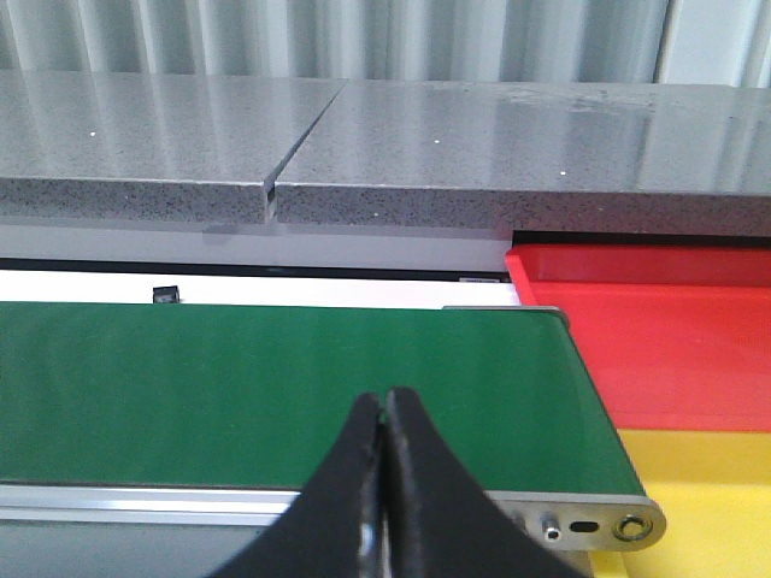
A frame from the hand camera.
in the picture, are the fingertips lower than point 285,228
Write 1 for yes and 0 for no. 1.
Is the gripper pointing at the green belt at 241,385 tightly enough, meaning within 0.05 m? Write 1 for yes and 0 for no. 0
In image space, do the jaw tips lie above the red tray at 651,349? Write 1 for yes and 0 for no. 0.
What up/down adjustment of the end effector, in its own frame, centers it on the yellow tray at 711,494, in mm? The gripper should go 157 mm down.
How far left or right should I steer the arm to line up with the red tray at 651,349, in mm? Something like 202 mm to the right.
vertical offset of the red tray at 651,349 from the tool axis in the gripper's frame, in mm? The TCP, moving up or down in the end effector's frame to center on the red tray at 651,349, needs to go 144 mm down.
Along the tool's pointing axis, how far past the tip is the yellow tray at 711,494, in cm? 16.9 cm more.
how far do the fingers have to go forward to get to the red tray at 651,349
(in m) Still 0.313 m.
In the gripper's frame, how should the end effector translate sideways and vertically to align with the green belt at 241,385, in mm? The gripper should go 77 mm to the left and 91 mm down.
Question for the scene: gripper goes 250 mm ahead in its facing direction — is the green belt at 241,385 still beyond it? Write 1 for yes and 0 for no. 0
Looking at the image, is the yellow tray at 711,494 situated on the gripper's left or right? It's right for the yellow tray at 711,494.
